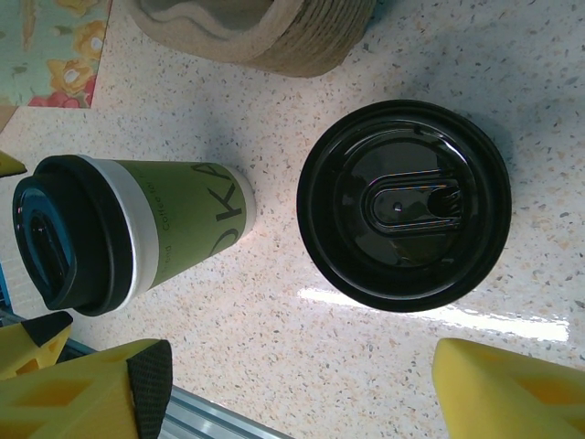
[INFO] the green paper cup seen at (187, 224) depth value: 8.2 in
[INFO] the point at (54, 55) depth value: 12.2 in
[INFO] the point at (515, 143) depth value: 6.6 in
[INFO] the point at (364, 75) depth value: 8.0 in
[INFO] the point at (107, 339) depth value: 18.1 in
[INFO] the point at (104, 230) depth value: 6.7 in
